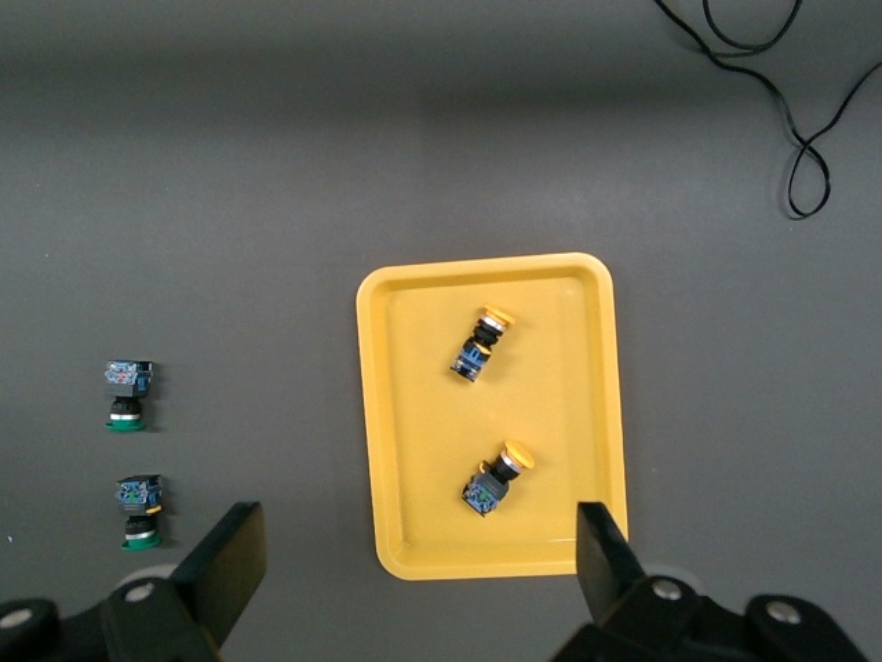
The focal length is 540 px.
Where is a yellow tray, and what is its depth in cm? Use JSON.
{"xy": [546, 386], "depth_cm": 57.9}
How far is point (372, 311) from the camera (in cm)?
56.8
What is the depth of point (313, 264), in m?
0.597
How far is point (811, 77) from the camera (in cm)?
54.9
